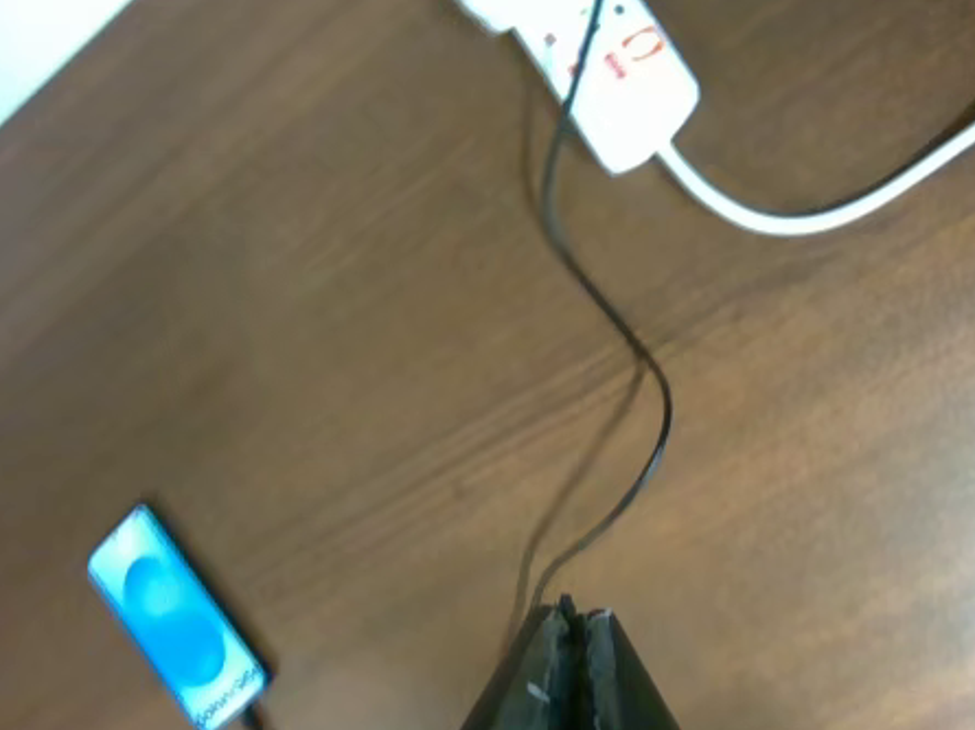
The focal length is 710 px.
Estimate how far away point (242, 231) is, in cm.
48.4
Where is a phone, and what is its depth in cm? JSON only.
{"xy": [171, 614], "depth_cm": 50.0}
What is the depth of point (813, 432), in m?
0.399
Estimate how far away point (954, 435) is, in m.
0.382
